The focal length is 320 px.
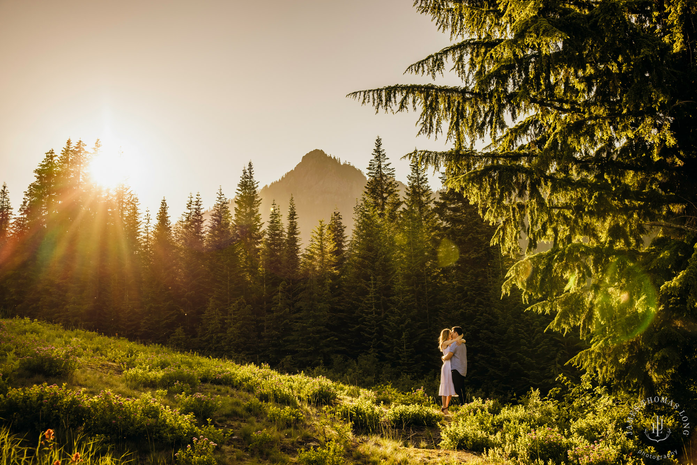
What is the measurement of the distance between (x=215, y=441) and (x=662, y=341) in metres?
6.83

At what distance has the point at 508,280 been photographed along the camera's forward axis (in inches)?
254

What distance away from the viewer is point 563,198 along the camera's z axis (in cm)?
612

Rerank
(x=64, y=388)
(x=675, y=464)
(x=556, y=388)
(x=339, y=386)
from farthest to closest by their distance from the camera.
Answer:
(x=339, y=386) → (x=556, y=388) → (x=64, y=388) → (x=675, y=464)

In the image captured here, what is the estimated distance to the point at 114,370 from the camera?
27.5 feet

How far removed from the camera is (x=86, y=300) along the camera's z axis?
1085 inches

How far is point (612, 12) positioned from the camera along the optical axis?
475 centimetres

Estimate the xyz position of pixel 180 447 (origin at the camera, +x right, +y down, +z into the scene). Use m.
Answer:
(-2.54, 3.25, 4.89)

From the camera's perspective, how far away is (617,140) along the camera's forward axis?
6.19 m

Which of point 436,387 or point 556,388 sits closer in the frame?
point 556,388

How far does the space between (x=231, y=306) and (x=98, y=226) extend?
47.5 ft

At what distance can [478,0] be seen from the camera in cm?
700

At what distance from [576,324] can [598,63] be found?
4628 mm

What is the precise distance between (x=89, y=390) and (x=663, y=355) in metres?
9.62

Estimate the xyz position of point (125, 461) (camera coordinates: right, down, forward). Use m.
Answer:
(-2.86, 2.93, 4.15)

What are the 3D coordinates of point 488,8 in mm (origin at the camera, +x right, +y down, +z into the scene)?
(2911, -4646, 6719)

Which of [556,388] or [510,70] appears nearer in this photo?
[510,70]

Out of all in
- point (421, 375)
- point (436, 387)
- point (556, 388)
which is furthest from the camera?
point (421, 375)

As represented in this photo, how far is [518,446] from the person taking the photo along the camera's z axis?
5.44 metres

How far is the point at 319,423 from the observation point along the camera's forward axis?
6805 mm

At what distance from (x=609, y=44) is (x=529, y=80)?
112cm

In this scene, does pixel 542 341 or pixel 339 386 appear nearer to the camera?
pixel 339 386

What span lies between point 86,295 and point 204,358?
22317 millimetres
